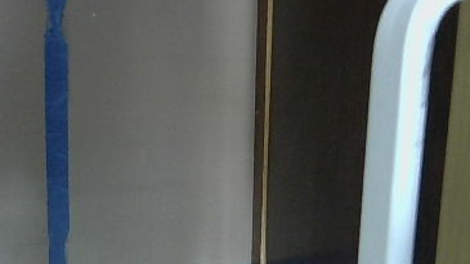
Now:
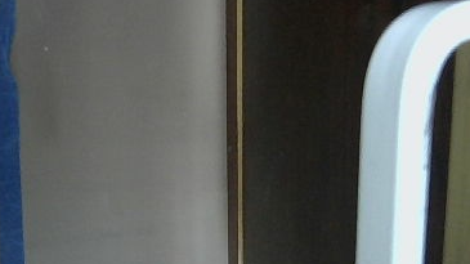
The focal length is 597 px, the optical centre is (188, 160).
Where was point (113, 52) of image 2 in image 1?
[154, 19]
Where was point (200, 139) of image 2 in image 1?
[230, 103]
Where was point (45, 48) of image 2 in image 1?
[93, 14]
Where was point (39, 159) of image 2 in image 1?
[84, 114]
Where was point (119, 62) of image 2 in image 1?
[158, 29]
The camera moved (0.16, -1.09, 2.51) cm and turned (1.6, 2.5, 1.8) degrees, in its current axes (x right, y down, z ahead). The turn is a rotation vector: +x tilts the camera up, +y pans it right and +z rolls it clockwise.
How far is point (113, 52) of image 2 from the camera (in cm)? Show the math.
Same point in image 1: (154, 19)
Lens distortion: small
Without the rotation = (154, 19) rotated by (-1.6, -2.5, -1.8) degrees = (124, 38)
Parallax in y = 38 - 52 = -14 px
Pixels from centre = 38 - 160 = -122 px
Depth = (focal length * move down - pixels from centre * move ahead) / parallax = (597 * (-1.09) - (-122) * 2.51) / (-14) = (-650.73 - (-306.22)) / (-14) = -344.51 / (-14) = 24.6 cm
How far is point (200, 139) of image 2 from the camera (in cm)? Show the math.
Same point in image 1: (230, 103)
Lens distortion: small
Without the rotation = (230, 103) rotated by (-1.6, -2.5, -1.8) degrees = (202, 119)
Parallax in y = 119 - 139 = -20 px
Pixels from centre = 119 - 160 = -41 px
Depth = (focal length * move down - pixels from centre * move ahead) / parallax = (597 * (-1.09) - (-41) * 2.51) / (-20) = (-650.73 - (-102.91)) / (-20) = -547.82 / (-20) = 27.4 cm
